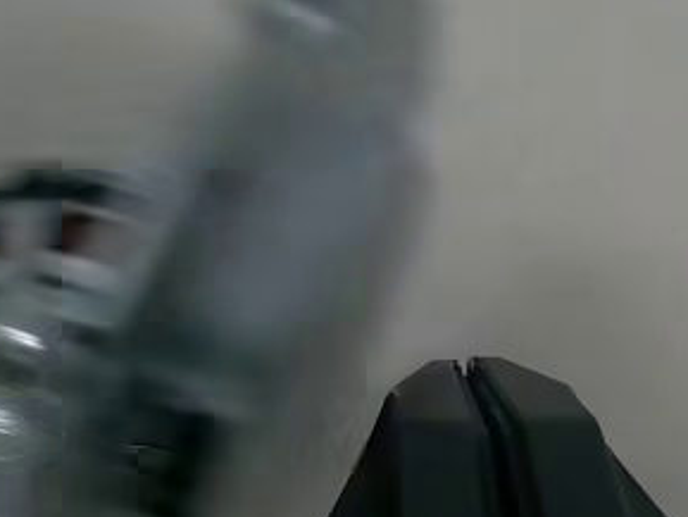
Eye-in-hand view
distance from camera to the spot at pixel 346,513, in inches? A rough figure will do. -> Approximately 3 in
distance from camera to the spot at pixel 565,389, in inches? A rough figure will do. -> Approximately 3 in
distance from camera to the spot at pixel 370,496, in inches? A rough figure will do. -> Approximately 3 in
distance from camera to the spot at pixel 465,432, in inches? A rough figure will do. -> Approximately 3 in
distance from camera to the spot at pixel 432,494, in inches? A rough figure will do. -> Approximately 3 in
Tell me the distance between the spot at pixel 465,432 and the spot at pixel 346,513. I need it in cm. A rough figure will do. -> Approximately 1 cm
